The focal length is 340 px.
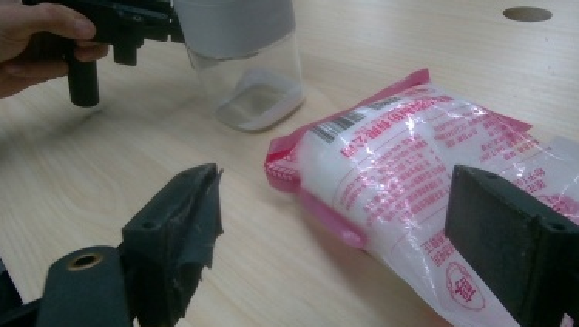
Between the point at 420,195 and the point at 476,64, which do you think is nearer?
the point at 420,195

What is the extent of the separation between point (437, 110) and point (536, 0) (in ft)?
1.17

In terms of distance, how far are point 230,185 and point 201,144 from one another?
0.06 meters

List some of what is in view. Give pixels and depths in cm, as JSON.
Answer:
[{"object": "bag", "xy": [440, 184], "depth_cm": 15.5}]

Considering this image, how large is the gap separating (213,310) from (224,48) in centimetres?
16.7

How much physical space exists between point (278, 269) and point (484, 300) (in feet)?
0.33

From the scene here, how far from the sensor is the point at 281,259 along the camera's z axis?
18.9 cm

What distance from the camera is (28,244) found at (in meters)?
0.23

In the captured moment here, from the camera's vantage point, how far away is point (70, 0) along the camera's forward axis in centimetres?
24.7

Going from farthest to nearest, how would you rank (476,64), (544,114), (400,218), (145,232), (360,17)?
1. (360,17)
2. (476,64)
3. (544,114)
4. (400,218)
5. (145,232)

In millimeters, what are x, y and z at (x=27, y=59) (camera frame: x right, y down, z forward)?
(-215, -86, 281)

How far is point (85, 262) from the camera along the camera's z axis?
65 millimetres

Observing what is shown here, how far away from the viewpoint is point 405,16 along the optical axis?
419 millimetres

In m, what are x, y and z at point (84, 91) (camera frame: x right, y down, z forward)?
(-0.190, -0.067, 0.316)

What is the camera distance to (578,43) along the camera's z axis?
315 millimetres

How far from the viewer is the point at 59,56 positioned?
0.968 feet

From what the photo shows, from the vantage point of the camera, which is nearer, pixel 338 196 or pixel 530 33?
pixel 338 196

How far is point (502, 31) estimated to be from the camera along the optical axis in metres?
0.35
